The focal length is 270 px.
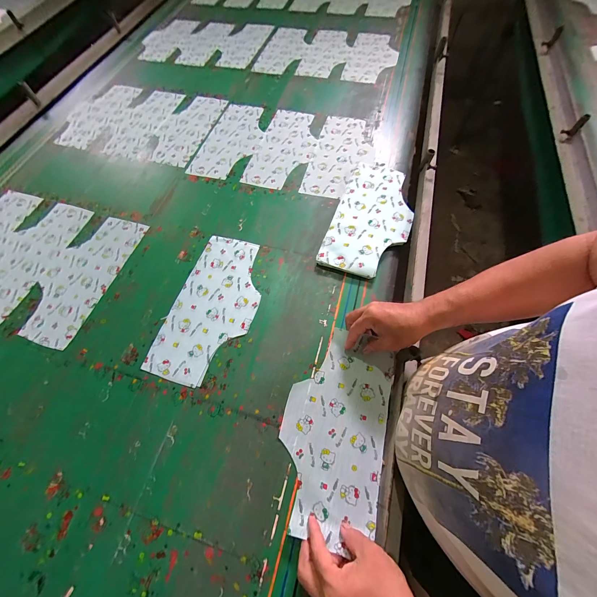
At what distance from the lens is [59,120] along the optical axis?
935 millimetres

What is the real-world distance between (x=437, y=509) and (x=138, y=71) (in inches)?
63.44

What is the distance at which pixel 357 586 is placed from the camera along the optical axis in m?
0.305

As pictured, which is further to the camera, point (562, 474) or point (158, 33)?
point (158, 33)

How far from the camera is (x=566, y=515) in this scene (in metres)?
0.190

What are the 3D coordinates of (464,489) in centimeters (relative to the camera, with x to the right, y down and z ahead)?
(16.4, 18.9, 26.9)

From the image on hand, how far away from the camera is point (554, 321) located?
254 millimetres

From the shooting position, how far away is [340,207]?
0.660 metres

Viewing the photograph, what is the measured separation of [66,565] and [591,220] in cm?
122.7

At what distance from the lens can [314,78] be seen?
3.181 feet

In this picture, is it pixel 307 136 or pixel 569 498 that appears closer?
pixel 569 498

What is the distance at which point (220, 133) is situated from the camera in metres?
0.857

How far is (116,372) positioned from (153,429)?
13.6cm

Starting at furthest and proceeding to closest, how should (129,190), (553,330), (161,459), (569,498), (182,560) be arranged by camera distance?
(129,190), (161,459), (182,560), (553,330), (569,498)

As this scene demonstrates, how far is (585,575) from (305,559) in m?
0.306

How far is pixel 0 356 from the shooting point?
549mm

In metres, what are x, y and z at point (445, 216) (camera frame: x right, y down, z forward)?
(1.025, -0.572, 1.892)

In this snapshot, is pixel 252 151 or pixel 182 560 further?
pixel 252 151

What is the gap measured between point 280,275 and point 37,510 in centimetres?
56.4

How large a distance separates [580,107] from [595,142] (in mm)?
162

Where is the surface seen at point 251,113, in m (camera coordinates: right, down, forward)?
(-0.154, -0.607, 0.893)

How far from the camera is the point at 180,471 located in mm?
442

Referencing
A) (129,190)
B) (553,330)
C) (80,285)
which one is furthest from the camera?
(129,190)
